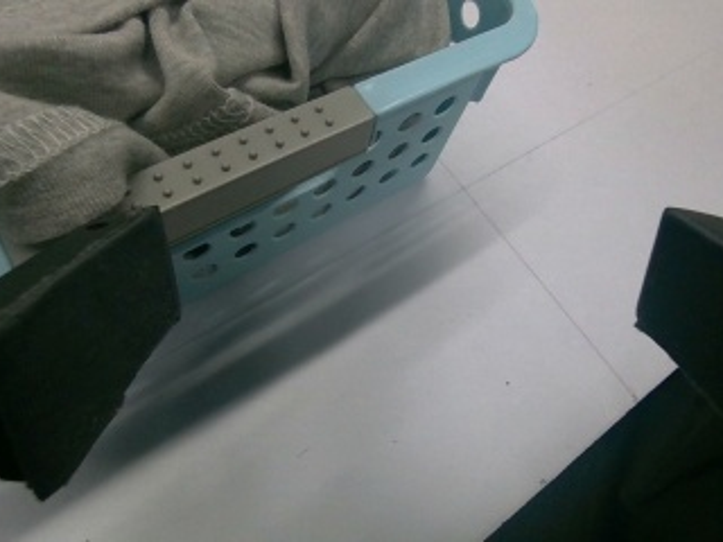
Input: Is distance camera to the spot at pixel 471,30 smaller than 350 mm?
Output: yes
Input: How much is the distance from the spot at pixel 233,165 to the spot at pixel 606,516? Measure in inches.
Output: about 6.4 in
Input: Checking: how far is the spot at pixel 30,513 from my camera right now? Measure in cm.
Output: about 14.1 cm
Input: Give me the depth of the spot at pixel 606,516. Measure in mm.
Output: about 161 mm
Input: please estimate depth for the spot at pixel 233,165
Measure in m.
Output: about 0.103 m
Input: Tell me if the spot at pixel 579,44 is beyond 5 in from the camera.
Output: yes
